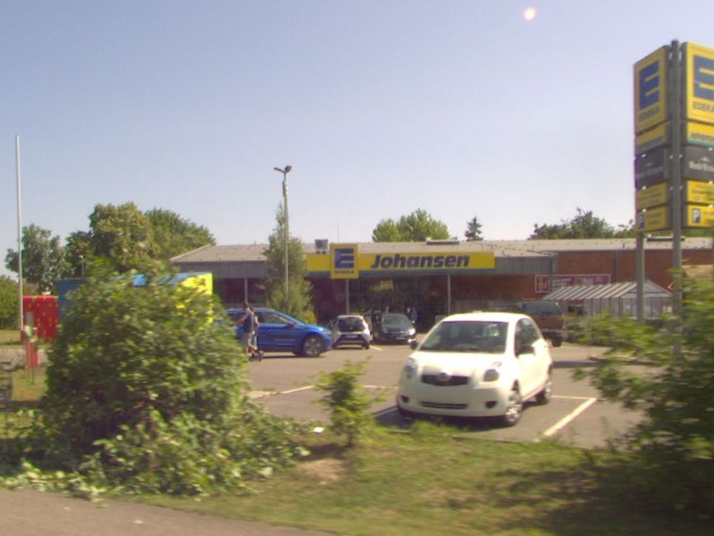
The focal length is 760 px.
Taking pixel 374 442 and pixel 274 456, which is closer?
pixel 274 456

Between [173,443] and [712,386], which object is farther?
[173,443]

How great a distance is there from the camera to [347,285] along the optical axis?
4843 cm

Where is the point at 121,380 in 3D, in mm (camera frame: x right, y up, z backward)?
(-2553, -1163, -7957)

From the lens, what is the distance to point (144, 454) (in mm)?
7464

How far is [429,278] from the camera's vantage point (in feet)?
180

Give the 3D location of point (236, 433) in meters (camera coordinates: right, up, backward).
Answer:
(-1.51, -1.98, -9.30)

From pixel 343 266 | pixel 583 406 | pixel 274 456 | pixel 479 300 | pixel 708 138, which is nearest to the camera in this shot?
pixel 274 456

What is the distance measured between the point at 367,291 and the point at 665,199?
131ft

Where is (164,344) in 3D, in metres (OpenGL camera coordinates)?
(-2.24, -0.85, -8.65)

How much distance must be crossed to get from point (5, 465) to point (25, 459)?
295mm

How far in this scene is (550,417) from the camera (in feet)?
39.5

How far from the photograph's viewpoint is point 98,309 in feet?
28.7

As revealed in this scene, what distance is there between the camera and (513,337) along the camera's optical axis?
11.6 m

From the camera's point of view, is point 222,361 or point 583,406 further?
point 583,406

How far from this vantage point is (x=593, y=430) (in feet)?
35.6

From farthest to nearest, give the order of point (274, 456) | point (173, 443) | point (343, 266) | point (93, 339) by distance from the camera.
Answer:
point (343, 266) → point (93, 339) → point (274, 456) → point (173, 443)

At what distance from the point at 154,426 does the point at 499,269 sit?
4303 centimetres

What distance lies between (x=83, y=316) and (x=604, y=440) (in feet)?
22.5

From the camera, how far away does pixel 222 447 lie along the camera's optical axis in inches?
357

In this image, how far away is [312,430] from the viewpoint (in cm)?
1031

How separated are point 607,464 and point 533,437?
73.8 inches

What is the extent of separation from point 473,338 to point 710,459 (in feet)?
20.5
